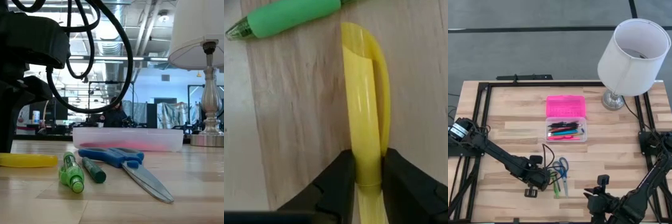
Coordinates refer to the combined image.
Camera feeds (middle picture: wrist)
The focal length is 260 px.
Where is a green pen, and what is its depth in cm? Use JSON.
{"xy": [304, 5], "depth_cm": 8.4}
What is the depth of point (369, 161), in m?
0.10
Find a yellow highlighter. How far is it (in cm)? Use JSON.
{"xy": [366, 124], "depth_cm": 9.3}
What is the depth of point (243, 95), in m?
0.09
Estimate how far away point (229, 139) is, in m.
0.10
